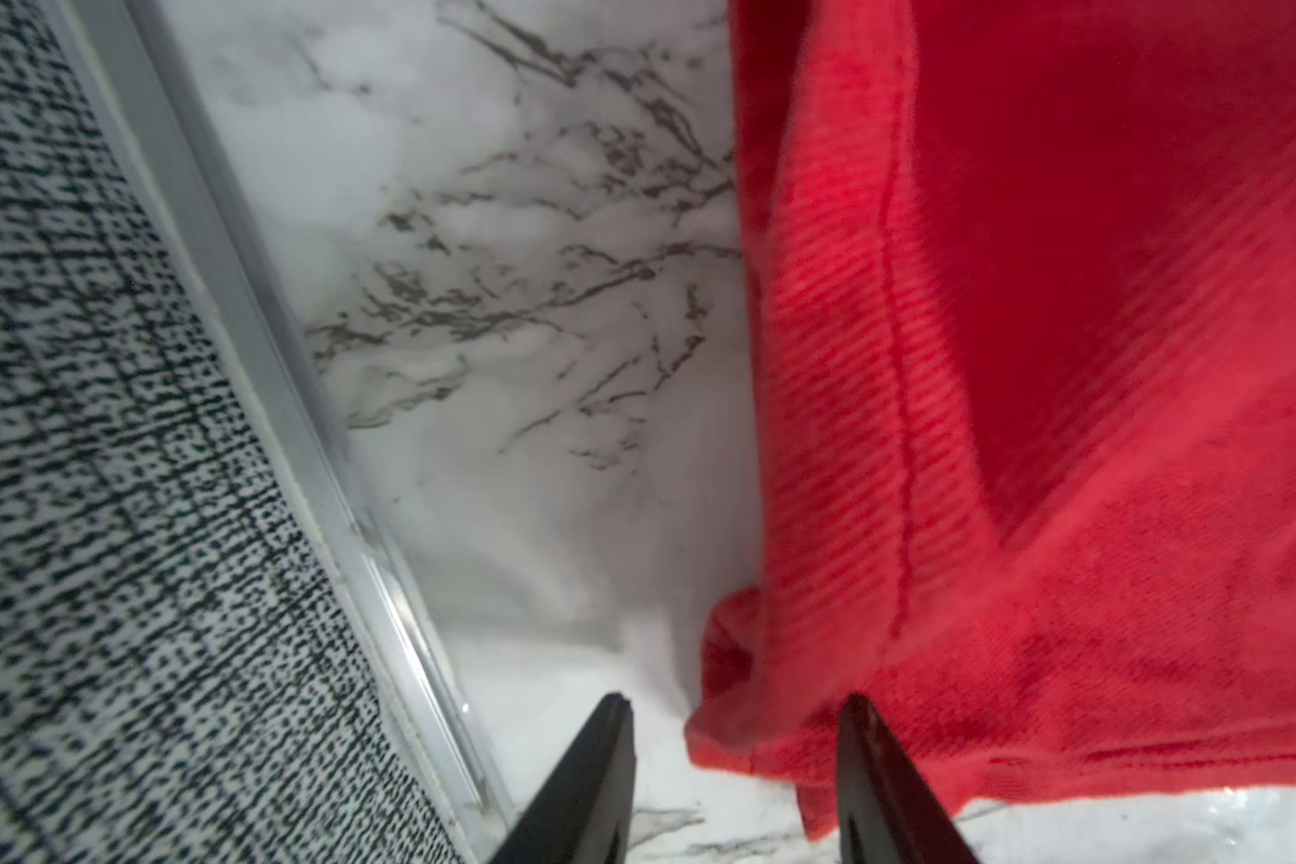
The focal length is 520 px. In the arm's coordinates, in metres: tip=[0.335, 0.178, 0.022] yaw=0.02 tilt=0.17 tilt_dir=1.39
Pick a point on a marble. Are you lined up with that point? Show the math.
Marble: pixel (468, 110)
Spot straight below the gripper: (723, 675)
Gap right in the image ~ -0.038 m
Gap up in the image ~ 0.095 m
Image right, in the arm's axes = (cos(yaw), sin(yaw)) = (cos(0.02), sin(0.02)) = (1.000, 0.020)
Image up, in the arm's axes = (-sin(yaw), cos(yaw)) = (-0.020, 1.000)
Move = gap right * image right + gap up * image up = -0.038 * (1.000, 0.020) + 0.095 * (-0.020, 1.000) = (-0.040, 0.094) m
New position = tip + move = (0.335, 0.178) + (-0.040, 0.094) = (0.295, 0.272) m
Distance to move = sqrt((-0.040)**2 + 0.094**2) = 0.102 m
Lined up (within 0.02 m)? 0.102 >= 0.02, so no
